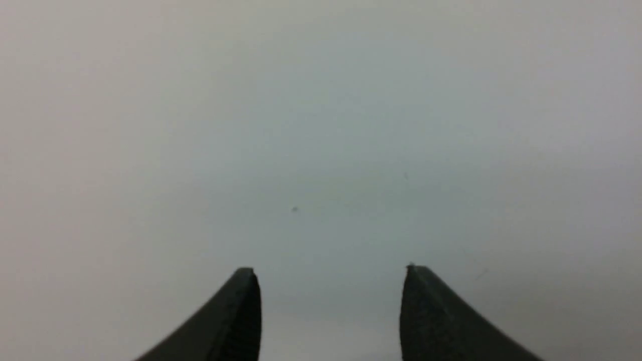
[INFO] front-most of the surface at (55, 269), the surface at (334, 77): the surface at (334, 77)
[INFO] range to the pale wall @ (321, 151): 19.9 centimeters
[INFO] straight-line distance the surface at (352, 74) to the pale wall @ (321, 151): 3.8 centimeters
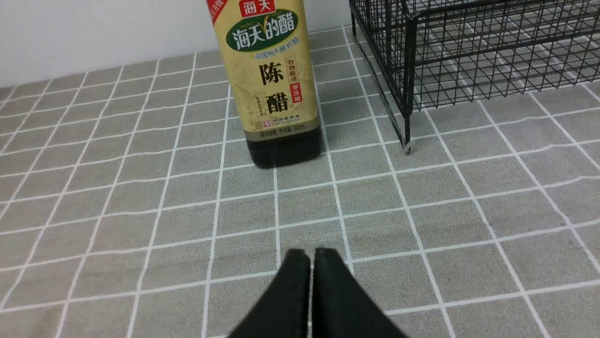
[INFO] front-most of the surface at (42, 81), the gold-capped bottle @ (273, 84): the gold-capped bottle @ (273, 84)
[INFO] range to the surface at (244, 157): 40.9 centimeters
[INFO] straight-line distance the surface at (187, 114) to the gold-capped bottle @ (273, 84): 17.3 centimeters
